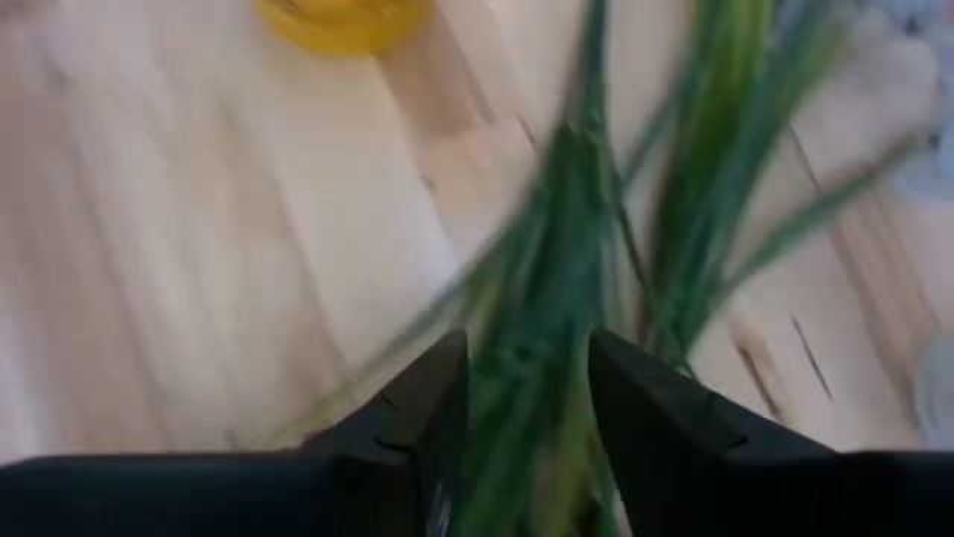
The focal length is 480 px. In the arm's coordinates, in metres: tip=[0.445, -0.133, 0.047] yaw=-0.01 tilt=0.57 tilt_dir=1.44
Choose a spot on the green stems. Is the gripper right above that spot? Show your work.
Green stems: at (553, 343)
Going straight down, the gripper lands at: (506, 358)
Gap right in the image: about 0.015 m
Gap up in the image: about 0.005 m
Image right, in the arm's axes = (cos(yaw), sin(yaw)) = (cos(-0.01), sin(-0.01)) = (1.000, -0.010)
Image up, in the arm's axes = (-sin(yaw), cos(yaw)) = (0.010, 1.000)
Move = gap right * image right + gap up * image up = 0.015 * (1.000, -0.010) + 0.005 * (0.010, 1.000) = (0.015, 0.005) m
Goal = tip + move = (0.445, -0.133) + (0.015, 0.005) = (0.460, -0.128) m
Distance to move = sqrt(0.015^2 + 0.005^2) = 0.016 m
Lined up (within 0.02 m)? 0.016 < 0.02, so yes
